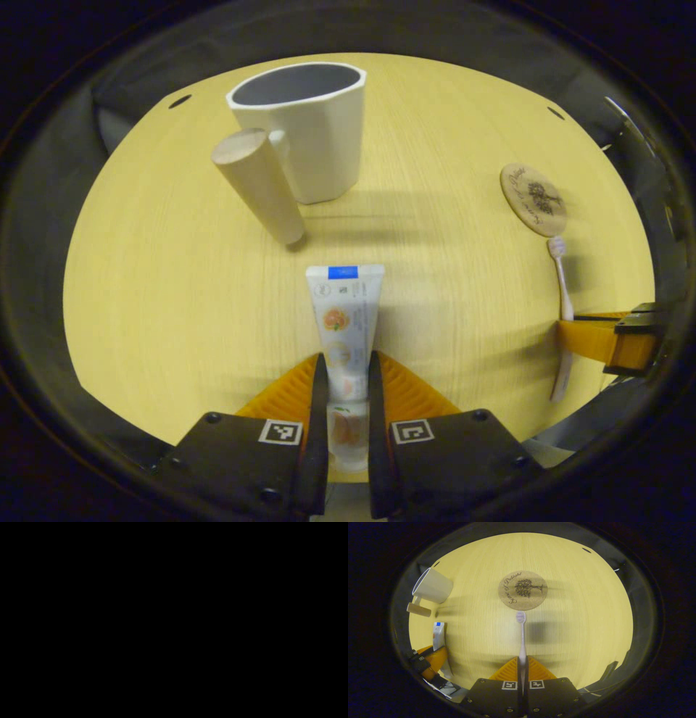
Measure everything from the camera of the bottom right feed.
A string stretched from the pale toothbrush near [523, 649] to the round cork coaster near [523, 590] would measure 13.3 cm.
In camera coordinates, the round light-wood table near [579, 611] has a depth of 15.9 cm.
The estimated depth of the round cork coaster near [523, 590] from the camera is 17.2 cm.
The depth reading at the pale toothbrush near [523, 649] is 15.4 cm.
